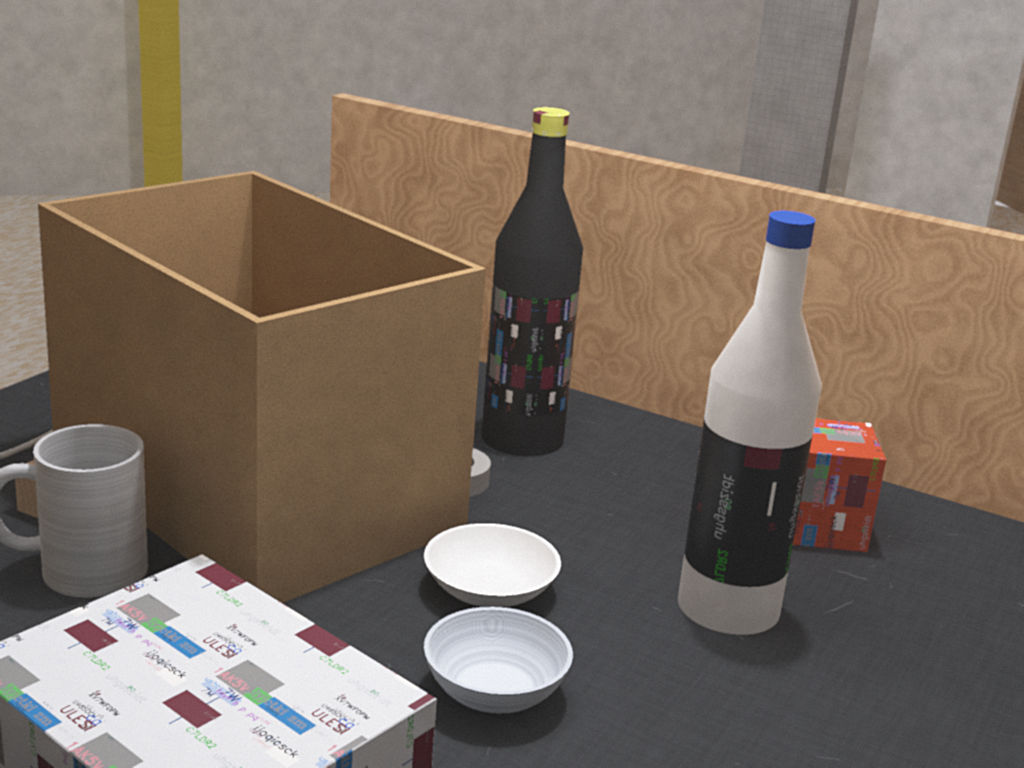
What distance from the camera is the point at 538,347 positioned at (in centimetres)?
118.0

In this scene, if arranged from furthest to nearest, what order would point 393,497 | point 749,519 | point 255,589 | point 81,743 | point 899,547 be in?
point 899,547, point 393,497, point 749,519, point 255,589, point 81,743

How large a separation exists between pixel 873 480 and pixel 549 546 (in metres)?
0.268

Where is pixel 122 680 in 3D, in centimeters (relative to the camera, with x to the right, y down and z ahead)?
(-22.6, 17.2, 79.4)

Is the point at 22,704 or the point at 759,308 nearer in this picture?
the point at 22,704

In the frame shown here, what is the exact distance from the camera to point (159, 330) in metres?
0.974

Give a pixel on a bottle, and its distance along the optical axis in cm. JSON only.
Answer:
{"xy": [534, 304], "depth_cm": 116.4}

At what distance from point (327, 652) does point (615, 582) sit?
0.922ft

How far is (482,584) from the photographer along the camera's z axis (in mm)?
1016

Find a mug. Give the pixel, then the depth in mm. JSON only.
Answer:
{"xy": [86, 509], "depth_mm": 940}

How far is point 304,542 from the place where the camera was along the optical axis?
3.200 feet

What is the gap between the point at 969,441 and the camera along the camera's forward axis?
4.465ft

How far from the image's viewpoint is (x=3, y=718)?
779 mm

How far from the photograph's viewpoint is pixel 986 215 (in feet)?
13.210

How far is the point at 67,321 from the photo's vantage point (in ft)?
3.543

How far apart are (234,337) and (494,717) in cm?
29.9

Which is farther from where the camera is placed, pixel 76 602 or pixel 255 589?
pixel 76 602

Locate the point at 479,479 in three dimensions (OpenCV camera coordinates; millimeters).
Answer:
(-27, 80, 1146)

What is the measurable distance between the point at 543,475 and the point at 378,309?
30.1 centimetres
